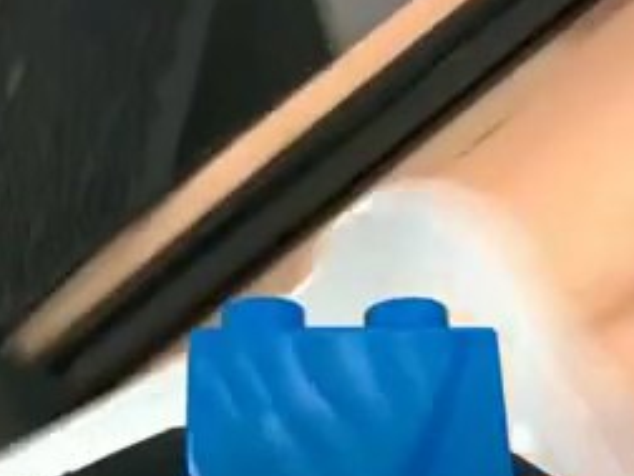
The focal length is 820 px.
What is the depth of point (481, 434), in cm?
7.2
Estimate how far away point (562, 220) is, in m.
0.237
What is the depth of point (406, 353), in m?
0.074
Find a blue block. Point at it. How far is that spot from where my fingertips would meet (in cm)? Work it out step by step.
Where the fingertips would meet: pixel (315, 472), depth ≈ 11.0 cm
Blue block: pixel (345, 419), depth ≈ 7.2 cm
Ahead = object depth − fingertip depth = 7.2 − 11.0 = -3.8 cm
Right of the fingertips ≈ -0.1 cm
Down from the fingertips ≈ -1.1 cm
Straight-line distance = √(ahead² + right² + down²) = √((-3.8)² + (-0.1)² + (-1.1)²) = 4.0 cm
